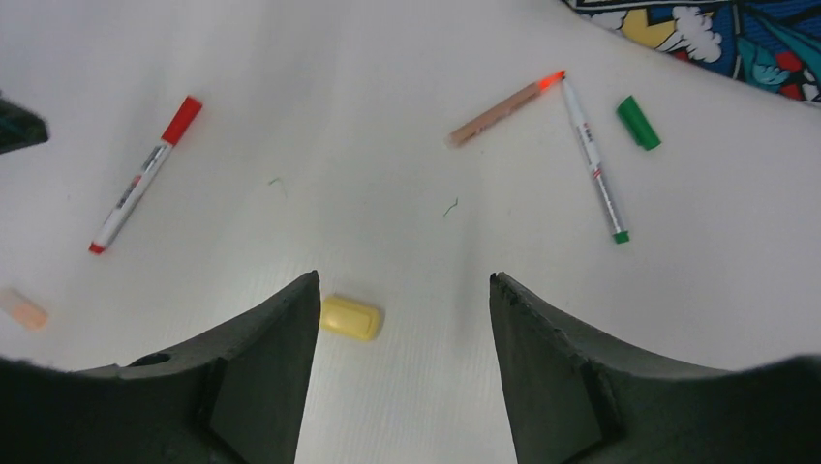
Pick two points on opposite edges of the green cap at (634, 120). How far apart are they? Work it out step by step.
Physical size ≈ 4.0 cm
Endpoints: (622, 101), (652, 148)
Apparent size = √((652 - 622)² + (148 - 101)²) = 56 px
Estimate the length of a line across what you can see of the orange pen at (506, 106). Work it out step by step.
Physical size ≈ 10.4 cm
Endpoints: (448, 143), (564, 71)
Apparent size = √((564 - 448)² + (143 - 71)²) = 137 px
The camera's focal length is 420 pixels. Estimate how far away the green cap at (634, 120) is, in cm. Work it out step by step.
Distance from the camera = focal length · physical size / apparent size = 420 · 4.0 / 56 = 30.0 cm
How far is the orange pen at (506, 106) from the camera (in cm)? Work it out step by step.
Distance from the camera = focal length · physical size / apparent size = 420 · 10.4 / 137 = 31.9 cm
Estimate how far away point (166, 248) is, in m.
0.32
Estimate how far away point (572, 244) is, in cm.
29.9
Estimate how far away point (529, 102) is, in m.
0.32
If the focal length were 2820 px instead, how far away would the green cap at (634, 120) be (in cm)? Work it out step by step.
Distance from the camera = focal length · physical size / apparent size = 2820 · 4.0 / 56 = 201.4 cm
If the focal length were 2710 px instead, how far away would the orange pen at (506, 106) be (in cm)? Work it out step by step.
Distance from the camera = focal length · physical size / apparent size = 2710 · 10.4 / 137 = 205.7 cm
